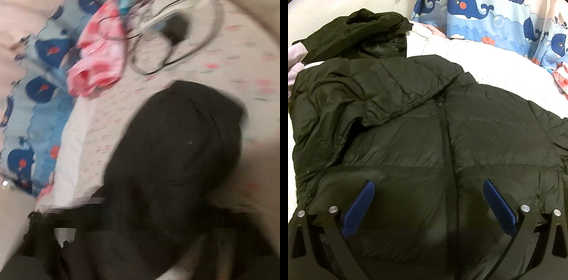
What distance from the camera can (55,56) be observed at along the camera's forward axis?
502mm

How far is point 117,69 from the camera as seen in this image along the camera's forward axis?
0.374 metres

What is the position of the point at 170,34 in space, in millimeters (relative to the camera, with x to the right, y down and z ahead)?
(66, -236, 234)

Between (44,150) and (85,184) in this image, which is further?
(44,150)

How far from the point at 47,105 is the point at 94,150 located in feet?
1.964

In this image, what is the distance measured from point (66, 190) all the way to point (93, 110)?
0.384 metres

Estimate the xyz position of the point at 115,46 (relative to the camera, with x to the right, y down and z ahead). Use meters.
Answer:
(-0.083, -0.310, 0.370)

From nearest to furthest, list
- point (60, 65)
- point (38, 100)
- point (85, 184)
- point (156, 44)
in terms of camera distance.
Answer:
point (156, 44)
point (85, 184)
point (60, 65)
point (38, 100)

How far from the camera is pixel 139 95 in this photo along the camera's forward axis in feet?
0.888

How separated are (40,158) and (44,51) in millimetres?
656

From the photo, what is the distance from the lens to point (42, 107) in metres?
0.670

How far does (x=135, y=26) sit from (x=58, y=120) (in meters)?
0.680

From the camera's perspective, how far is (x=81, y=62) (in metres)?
0.414

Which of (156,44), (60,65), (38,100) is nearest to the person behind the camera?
(156,44)

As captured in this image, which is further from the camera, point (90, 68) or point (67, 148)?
point (67, 148)

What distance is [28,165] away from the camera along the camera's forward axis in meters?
0.696

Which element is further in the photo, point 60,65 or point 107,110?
point 60,65

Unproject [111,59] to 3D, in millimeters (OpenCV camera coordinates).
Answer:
(-89, -250, 369)

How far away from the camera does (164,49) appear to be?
0.264m

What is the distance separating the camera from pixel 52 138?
0.741 m

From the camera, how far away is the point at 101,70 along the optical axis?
1.280ft

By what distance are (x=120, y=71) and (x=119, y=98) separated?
4.38 inches

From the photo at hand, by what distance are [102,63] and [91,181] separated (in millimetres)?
354
